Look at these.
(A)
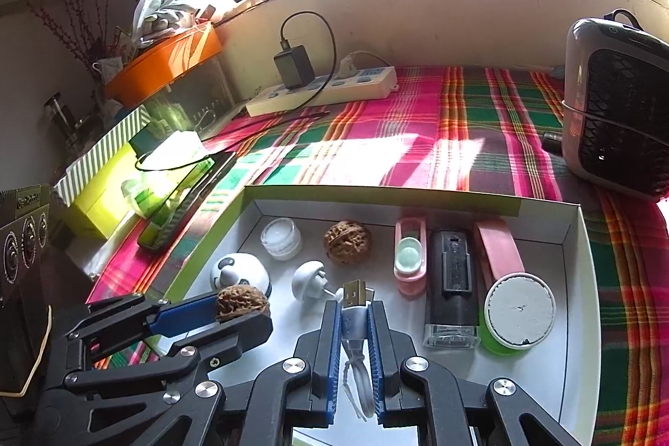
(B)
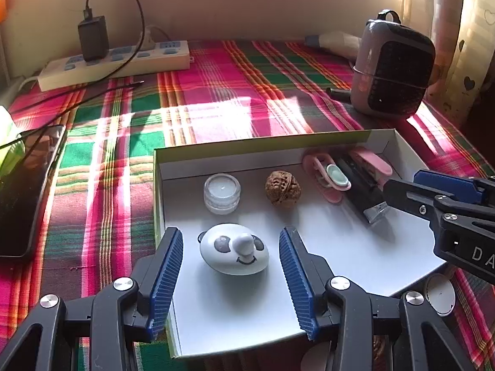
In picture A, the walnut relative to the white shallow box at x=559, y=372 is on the left.
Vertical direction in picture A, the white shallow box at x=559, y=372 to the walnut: up.
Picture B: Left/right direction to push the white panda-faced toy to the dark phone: left.
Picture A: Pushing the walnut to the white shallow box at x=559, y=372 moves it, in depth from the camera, closer
